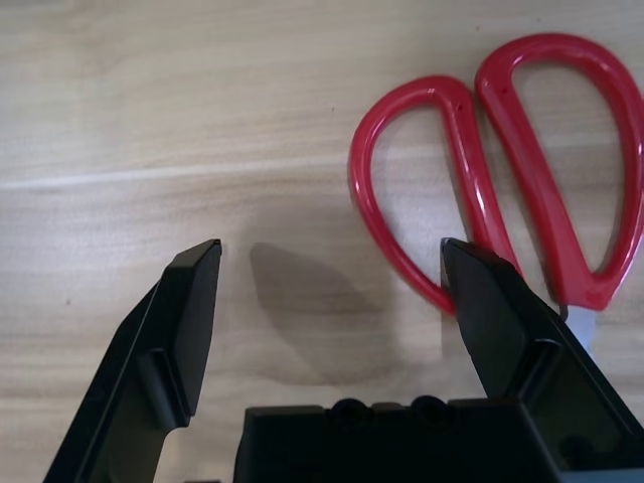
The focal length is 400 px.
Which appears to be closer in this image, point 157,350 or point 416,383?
point 157,350

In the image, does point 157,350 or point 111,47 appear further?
point 111,47

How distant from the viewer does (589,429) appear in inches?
2.88

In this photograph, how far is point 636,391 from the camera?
13.6cm

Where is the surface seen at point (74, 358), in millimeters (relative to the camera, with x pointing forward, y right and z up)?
(157, -98, -46)

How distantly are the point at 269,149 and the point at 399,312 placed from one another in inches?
3.04

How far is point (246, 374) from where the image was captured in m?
0.150

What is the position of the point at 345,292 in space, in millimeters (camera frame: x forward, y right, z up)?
(146, 9, -18)

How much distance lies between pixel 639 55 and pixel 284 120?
0.407ft

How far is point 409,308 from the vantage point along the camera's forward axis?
143 millimetres

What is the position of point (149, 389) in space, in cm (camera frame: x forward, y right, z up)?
(7.9, -3.5, -2.9)

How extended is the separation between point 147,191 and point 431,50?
11.9 centimetres

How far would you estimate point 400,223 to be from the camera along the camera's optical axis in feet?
0.480

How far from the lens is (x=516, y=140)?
0.134m

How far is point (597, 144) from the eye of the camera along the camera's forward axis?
139 millimetres

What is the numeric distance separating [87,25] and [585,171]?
0.198m

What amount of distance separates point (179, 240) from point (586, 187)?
0.150 m

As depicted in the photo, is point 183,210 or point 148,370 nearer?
point 148,370

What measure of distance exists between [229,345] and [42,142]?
4.40 inches

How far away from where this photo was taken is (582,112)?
0.139 metres

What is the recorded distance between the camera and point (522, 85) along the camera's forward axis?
14.1 cm
